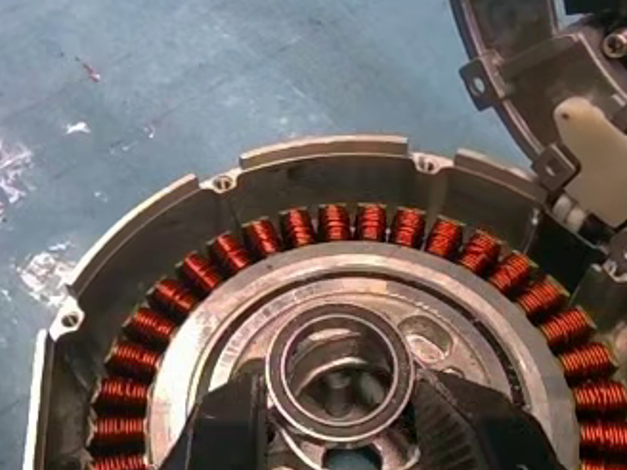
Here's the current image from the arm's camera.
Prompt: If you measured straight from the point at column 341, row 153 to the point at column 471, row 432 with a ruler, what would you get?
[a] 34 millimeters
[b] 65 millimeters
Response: [b]

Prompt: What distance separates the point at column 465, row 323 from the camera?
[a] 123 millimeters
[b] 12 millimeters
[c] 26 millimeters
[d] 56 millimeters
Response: [a]

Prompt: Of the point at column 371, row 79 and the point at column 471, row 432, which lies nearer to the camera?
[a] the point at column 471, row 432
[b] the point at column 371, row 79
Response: [a]

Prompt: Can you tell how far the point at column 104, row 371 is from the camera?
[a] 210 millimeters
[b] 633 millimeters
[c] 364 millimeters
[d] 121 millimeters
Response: [d]

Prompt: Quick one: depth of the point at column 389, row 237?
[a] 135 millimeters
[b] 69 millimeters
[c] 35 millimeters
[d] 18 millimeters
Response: [a]

